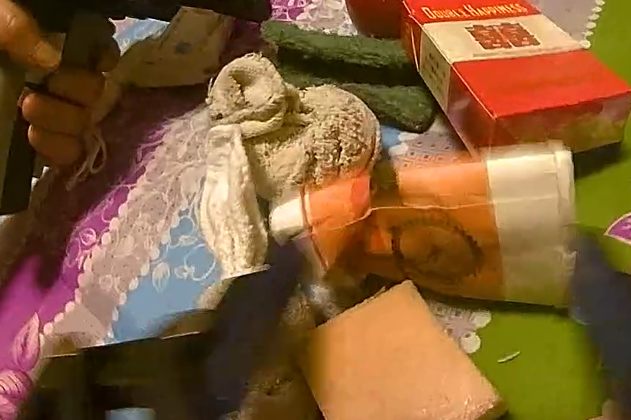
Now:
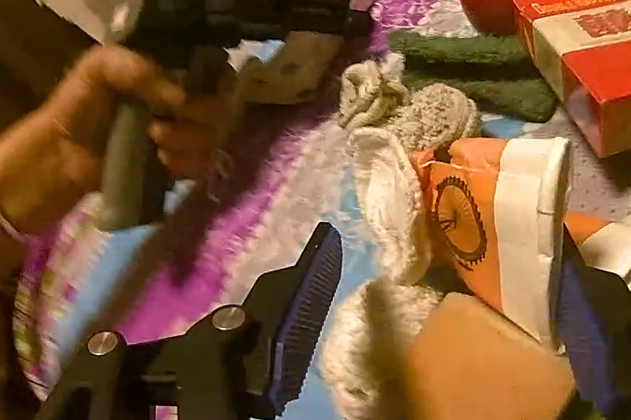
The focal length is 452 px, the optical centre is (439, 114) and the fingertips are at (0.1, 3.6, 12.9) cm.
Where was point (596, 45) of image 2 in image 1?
[488, 57]
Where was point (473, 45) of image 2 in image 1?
[353, 45]
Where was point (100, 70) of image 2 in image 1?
out of view
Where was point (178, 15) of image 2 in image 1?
out of view
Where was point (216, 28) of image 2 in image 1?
out of view
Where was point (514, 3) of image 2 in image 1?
[403, 5]
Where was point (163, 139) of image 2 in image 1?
[34, 114]
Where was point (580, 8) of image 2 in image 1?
[473, 18]
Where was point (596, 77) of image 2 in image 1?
[488, 90]
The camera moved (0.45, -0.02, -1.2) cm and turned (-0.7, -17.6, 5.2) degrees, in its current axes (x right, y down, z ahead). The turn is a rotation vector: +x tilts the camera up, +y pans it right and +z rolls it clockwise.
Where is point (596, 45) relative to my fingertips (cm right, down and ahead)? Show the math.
In image 1: (488, 57)
Lens distortion: too large to triangulate
Depth ≈ 15.3 cm
Right of the camera ≈ 5.6 cm
Down from the camera ≈ -2.5 cm
Offset = (right, down, depth) - fingertips = (5.6, -2.5, 15.3) - (0.1, 3.6, 12.9) = (5.5, -6.1, 2.4) cm
Is that point where the fingertips would close? no
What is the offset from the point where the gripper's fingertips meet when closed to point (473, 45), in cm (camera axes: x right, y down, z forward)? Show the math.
In image 1: (353, 45)
Lens distortion: too large to triangulate
Depth ≈ 22.0 cm
Right of the camera = (x - centre x) · depth / focal length = (473 - 439) · 22.0 / 452 = 1.7 cm
Down from the camera = (y - centre y) · depth / focal length = (45 - 114) · 22.0 / 452 = -3.4 cm
Offset = (right, down, depth) - fingertips = (1.7, -3.4, 22.0) - (0.1, 3.6, 12.9) = (1.6, -7.0, 9.1) cm
Is that point where the fingertips would close? no
